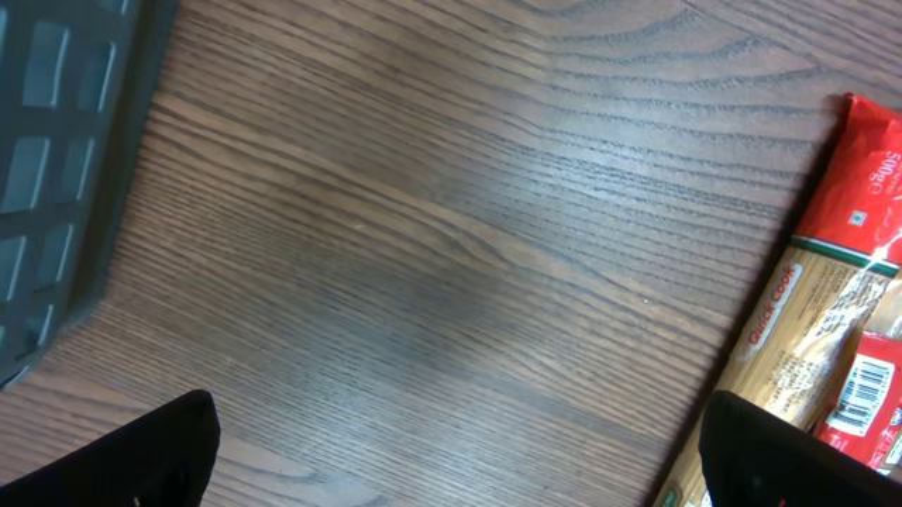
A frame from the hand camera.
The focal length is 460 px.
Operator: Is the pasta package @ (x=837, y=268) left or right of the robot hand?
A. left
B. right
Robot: B
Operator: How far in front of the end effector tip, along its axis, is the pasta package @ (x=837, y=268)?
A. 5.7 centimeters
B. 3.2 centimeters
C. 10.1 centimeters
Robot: C
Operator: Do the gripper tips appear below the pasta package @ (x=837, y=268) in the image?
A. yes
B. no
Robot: A
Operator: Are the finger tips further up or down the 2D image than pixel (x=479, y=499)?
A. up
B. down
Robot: A
